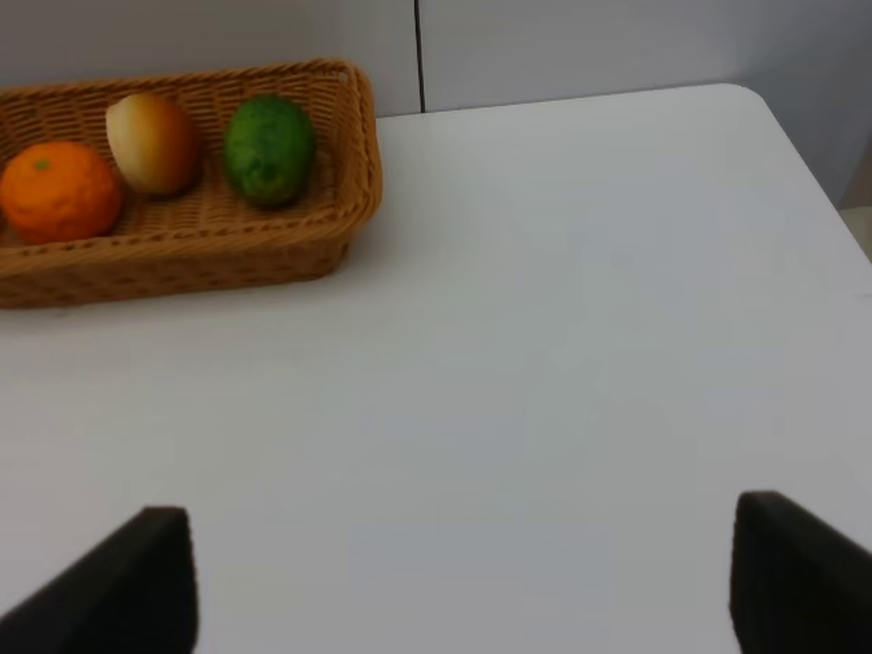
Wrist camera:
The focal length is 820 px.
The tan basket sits 17.5 in from the camera.
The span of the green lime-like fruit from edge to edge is 2.1 in.
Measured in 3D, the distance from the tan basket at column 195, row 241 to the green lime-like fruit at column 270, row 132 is 3.5 in.
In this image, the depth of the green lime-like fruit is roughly 19.3 in.
